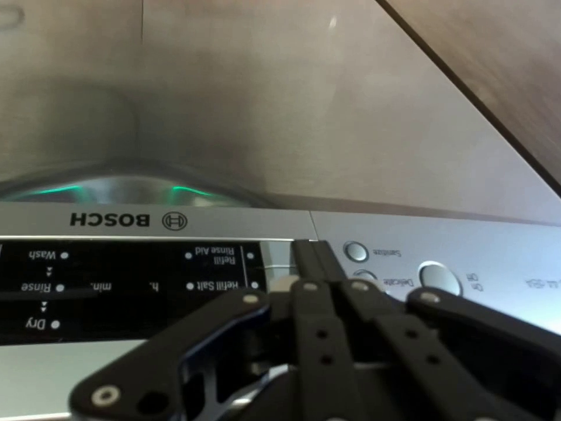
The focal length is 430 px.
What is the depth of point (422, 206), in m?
0.265
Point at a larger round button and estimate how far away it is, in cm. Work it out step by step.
Location: (436, 275)
Opposite edges: (419, 272), (459, 283)
Apparent size = √((459 − 419)² + (283 − 272)²) = 41 px
Actual size ≈ 2.1 cm
Depth = focal length × actual size / apparent size = 430 × 2.1 / 41 = 22.0 cm
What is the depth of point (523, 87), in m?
0.431
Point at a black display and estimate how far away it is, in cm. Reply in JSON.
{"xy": [85, 290], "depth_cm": 17.3}
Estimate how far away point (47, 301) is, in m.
0.168
